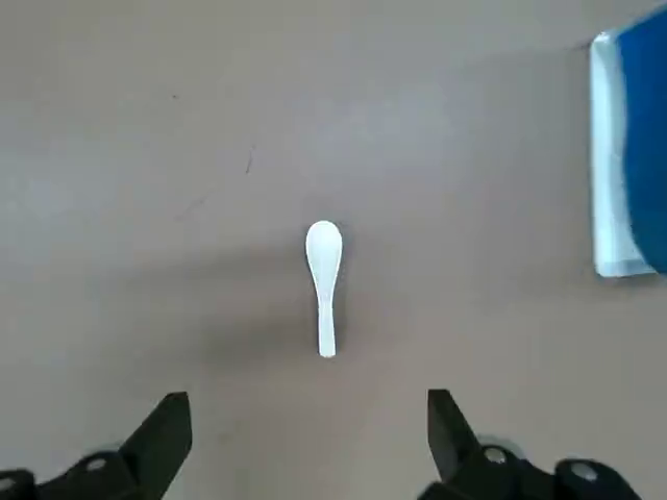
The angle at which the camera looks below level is 82 deg.
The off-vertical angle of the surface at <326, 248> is 81 deg.
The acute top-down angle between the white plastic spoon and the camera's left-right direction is 90 deg.
